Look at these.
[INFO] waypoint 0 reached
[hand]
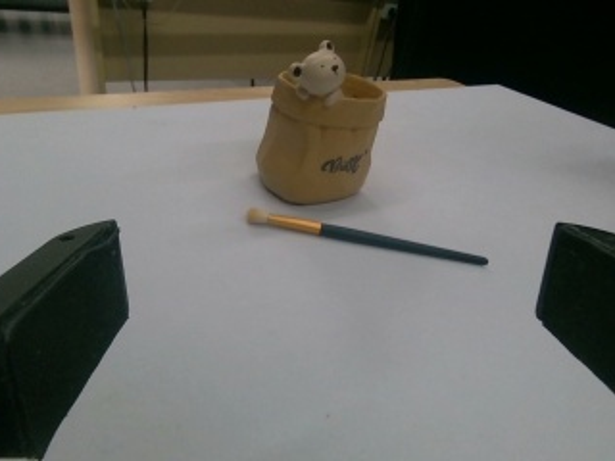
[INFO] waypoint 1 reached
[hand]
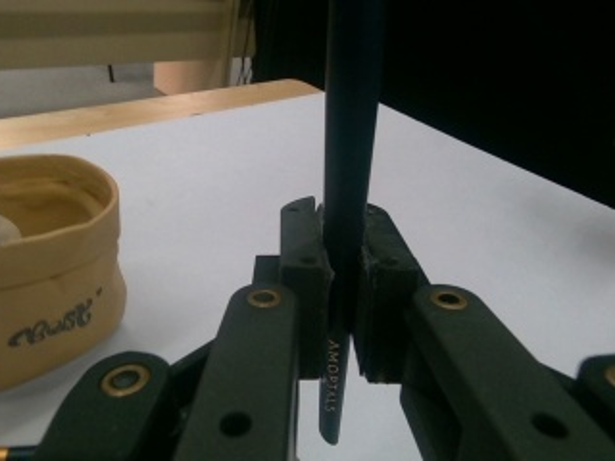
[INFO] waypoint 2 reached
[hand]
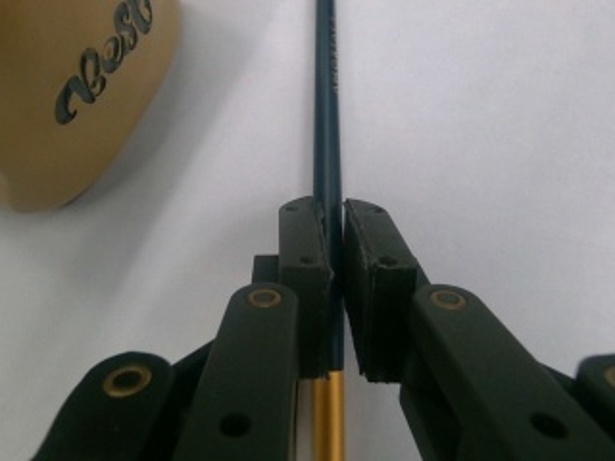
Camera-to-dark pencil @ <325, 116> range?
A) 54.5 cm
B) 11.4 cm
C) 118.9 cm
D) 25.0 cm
B
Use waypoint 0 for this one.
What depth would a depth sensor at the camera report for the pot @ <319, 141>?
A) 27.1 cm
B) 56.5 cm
A
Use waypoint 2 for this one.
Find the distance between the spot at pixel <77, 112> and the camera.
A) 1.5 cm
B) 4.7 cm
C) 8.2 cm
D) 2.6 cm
C
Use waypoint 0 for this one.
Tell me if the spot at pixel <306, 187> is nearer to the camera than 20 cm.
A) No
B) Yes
A
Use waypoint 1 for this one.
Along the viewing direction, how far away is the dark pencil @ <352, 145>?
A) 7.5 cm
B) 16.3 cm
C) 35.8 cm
A
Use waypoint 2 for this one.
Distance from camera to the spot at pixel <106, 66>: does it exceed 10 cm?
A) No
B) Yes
A
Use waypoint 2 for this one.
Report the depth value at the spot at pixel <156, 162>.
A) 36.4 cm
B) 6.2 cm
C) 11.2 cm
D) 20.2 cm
C
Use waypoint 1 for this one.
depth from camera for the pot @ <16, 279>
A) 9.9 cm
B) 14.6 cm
B
